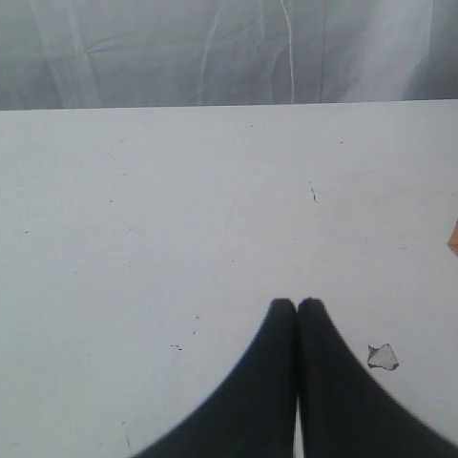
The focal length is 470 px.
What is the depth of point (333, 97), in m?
0.77
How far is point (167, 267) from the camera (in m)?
0.40
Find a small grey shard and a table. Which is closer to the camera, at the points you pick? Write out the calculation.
Small grey shard: pixel (382, 358), depth ≈ 31.9 cm
Table: pixel (177, 191), depth ≈ 50.0 cm
Depths: 31.9 < 50.0
Closer: small grey shard
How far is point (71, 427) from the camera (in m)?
0.27
